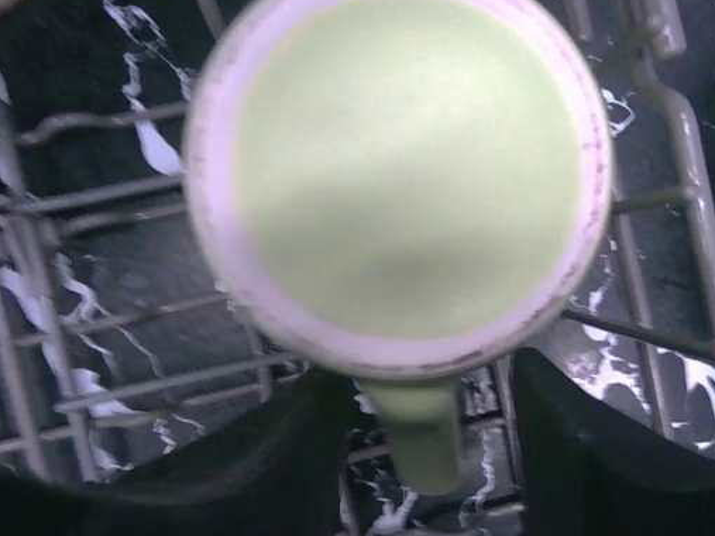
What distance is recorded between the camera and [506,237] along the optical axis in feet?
0.283

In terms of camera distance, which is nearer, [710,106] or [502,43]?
[502,43]

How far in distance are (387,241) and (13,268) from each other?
152 millimetres

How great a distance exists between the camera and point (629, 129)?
0.191 meters

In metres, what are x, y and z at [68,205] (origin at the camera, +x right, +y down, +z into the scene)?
(-0.084, -0.018, 0.194)

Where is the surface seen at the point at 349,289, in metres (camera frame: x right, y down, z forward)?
(-0.001, 0.003, 0.087)

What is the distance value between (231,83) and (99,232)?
0.123 m

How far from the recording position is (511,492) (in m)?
0.193

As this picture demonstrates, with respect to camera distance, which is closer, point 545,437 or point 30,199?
point 545,437

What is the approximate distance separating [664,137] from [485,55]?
0.437 ft

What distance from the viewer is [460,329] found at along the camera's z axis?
85 mm

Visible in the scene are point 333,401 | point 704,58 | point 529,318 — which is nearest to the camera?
point 529,318

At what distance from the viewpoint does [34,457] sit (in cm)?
19.7

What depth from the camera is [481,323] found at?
8.5 cm

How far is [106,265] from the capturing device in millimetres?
195

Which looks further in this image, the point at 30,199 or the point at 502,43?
the point at 30,199

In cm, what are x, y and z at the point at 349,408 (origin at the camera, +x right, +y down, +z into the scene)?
(-0.1, 3.3, 14.3)

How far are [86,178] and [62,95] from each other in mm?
26

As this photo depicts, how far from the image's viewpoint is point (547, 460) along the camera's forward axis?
9.4cm

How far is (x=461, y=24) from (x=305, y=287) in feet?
0.143

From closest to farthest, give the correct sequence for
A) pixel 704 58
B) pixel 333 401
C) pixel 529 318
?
pixel 529 318 → pixel 333 401 → pixel 704 58

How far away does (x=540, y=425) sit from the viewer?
10.1 centimetres

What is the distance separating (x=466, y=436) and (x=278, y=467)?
0.121 meters
